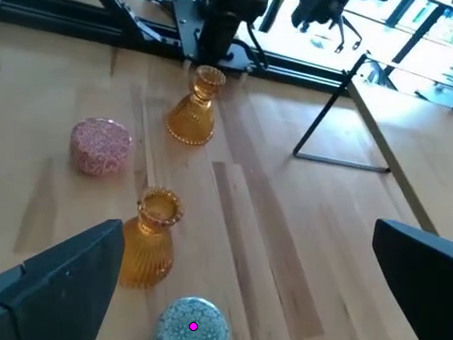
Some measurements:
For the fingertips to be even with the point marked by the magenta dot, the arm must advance 12.0 centimeters.
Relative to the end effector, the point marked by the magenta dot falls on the left.
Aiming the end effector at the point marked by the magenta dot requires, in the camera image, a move down.
